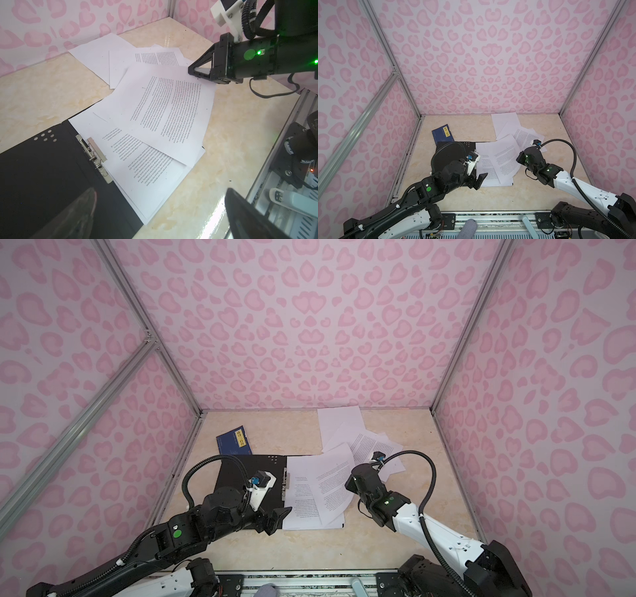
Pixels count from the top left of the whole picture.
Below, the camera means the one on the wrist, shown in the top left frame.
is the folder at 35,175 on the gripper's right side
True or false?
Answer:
False.
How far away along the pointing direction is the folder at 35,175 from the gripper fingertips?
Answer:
Roughly 5.6 inches.
